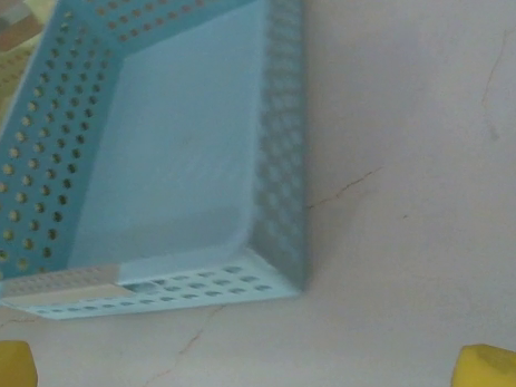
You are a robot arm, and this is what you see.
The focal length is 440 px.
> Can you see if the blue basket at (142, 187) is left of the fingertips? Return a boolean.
true
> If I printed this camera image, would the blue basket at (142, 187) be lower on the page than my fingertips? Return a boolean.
false
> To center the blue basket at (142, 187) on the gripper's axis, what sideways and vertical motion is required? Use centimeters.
7.6 centimeters left, then 6.4 centimeters down
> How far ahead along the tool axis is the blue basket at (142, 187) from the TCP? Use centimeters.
23.4 centimeters
